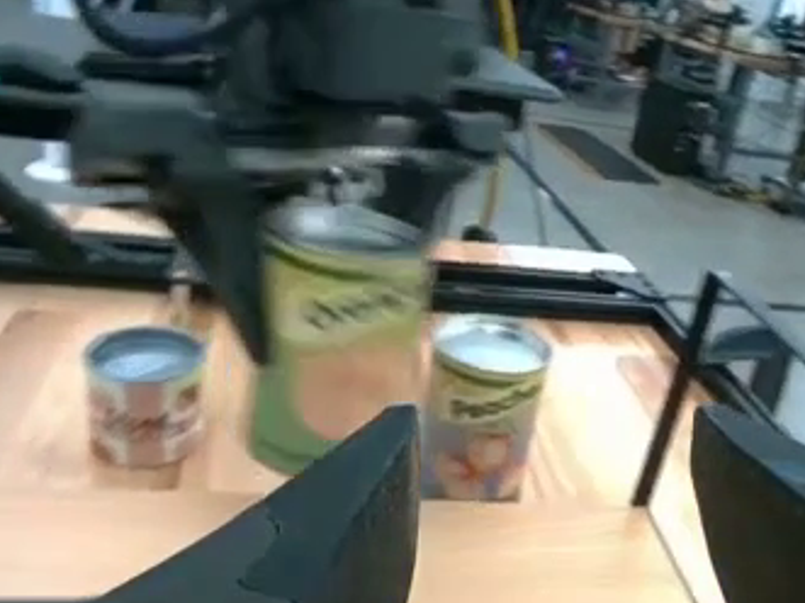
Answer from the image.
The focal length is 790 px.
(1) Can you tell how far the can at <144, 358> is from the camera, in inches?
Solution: Around 17.3 in.
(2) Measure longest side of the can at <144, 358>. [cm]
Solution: Around 8.0 cm, longest side.
